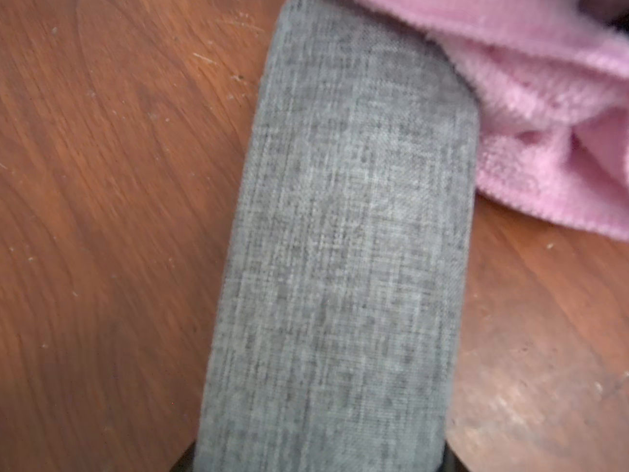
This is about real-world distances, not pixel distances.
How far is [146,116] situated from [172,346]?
80 millimetres

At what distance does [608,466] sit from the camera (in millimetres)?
94

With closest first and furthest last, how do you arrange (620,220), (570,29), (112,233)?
(570,29)
(620,220)
(112,233)

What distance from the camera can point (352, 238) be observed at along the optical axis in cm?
7.5

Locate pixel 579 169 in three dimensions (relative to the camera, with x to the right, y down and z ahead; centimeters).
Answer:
(8.0, -1.8, 9.8)

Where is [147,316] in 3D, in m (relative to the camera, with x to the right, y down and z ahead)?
(-0.056, 0.026, 0.109)

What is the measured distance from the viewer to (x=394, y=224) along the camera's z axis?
0.076m

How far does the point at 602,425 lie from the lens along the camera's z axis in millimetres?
96

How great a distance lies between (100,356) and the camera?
10.7 centimetres

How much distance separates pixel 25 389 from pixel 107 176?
2.85 inches

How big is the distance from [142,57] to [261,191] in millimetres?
93

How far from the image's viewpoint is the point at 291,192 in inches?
3.04

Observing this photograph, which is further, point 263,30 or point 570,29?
point 263,30

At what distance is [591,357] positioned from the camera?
0.101m

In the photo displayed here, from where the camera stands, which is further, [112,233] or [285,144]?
[112,233]

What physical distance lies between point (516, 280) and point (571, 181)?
3.2cm

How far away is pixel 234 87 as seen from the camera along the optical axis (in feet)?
0.414

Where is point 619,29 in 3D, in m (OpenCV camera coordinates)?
(0.064, -0.040, 0.070)

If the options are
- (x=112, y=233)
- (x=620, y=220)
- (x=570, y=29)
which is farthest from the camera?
(x=112, y=233)

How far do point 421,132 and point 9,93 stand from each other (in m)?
0.157

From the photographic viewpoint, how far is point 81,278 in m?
0.114

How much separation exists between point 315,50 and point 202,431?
9.0 centimetres

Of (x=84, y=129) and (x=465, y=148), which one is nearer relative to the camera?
(x=465, y=148)
